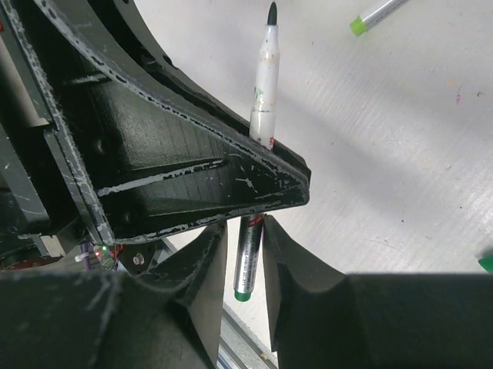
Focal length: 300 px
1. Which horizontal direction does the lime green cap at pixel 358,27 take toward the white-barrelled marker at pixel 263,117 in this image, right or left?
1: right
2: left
2
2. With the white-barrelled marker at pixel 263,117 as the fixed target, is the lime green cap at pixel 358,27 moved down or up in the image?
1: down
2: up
1
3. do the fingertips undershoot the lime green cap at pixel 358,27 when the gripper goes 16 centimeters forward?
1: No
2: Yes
1
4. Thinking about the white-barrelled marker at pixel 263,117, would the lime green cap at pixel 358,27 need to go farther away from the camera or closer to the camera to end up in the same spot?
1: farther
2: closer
2
